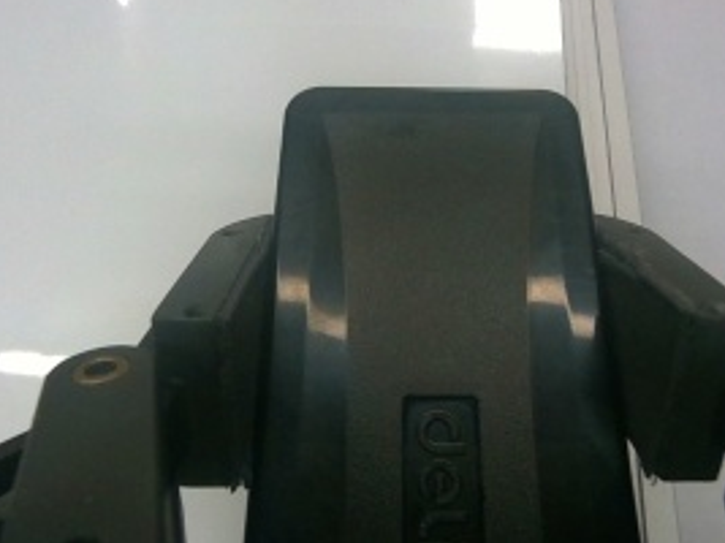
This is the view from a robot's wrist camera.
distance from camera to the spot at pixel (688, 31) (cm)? Roughly 20.1 cm from the viewpoint.
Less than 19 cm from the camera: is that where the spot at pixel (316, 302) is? yes
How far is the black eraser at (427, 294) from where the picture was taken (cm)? Roughly 7.9 cm.
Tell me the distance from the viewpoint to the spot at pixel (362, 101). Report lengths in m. 0.091 m or so.
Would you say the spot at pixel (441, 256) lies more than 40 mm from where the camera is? yes
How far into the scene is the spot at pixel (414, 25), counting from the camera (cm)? The depth is 20.2 cm.
